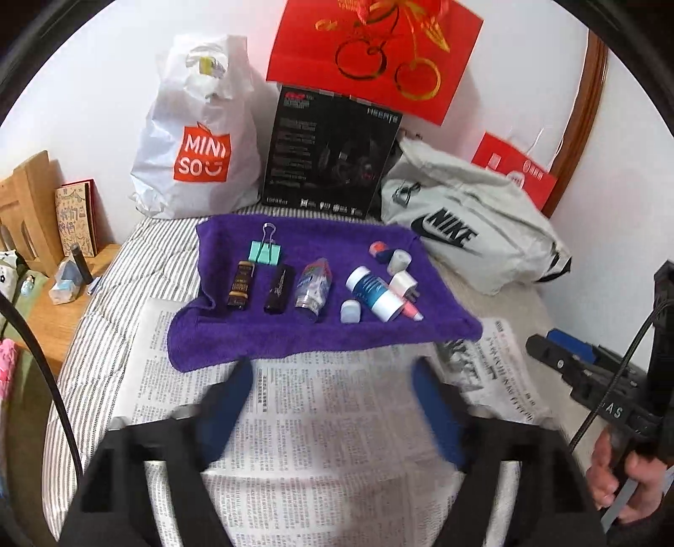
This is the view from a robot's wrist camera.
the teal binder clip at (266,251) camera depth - 347 millimeters
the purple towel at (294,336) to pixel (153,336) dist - 163 millimeters
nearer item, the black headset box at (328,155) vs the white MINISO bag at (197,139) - The white MINISO bag
